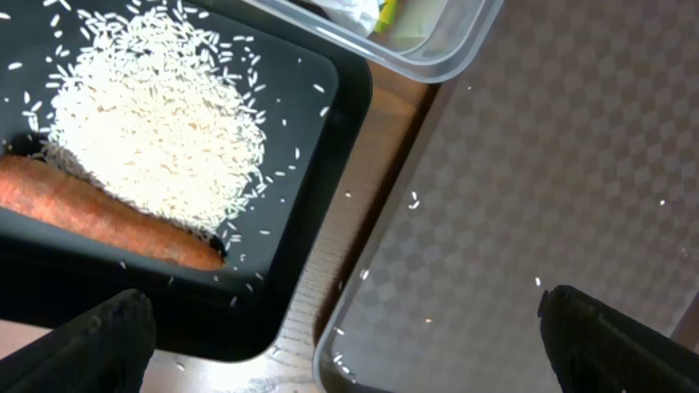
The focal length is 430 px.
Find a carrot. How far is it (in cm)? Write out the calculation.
Location: (23, 184)
Edges: (93, 238), (108, 196)
Apparent size = sqrt((108 - 93)^2 + (238 - 196)^2) = 45 px
True size: about 2.3 cm
Distance = focal length * true size / apparent size = 430 * 2.3 / 45 = 22.0 cm
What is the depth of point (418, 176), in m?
0.275
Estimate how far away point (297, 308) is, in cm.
28.7
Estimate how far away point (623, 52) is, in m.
0.280
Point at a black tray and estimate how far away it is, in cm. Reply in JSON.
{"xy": [4, 268], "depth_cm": 23.8}
